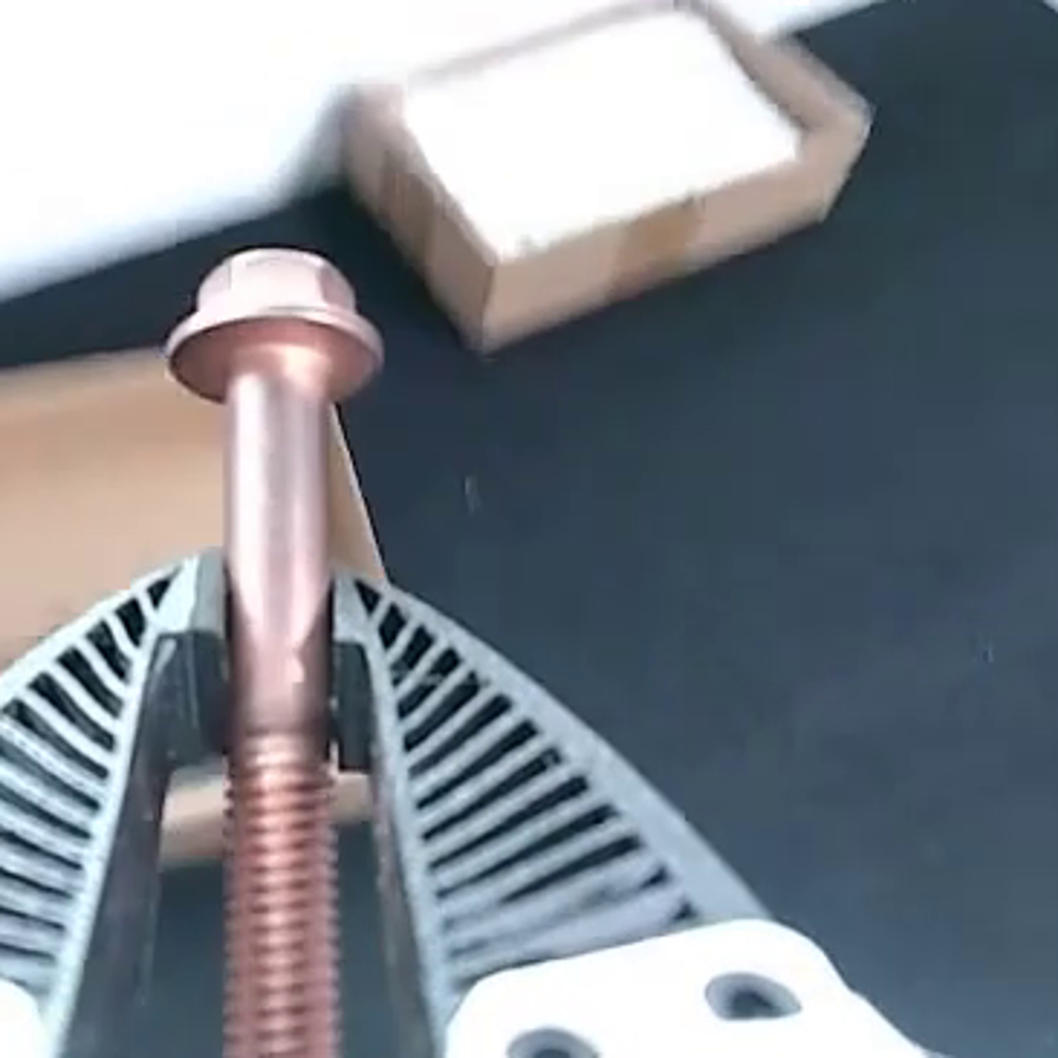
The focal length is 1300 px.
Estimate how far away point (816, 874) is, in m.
0.41
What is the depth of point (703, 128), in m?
0.58
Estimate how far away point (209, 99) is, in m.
0.55
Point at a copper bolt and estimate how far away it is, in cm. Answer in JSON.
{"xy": [276, 339], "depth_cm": 13.7}
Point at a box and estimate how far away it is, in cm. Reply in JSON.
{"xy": [501, 290], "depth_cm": 53.4}
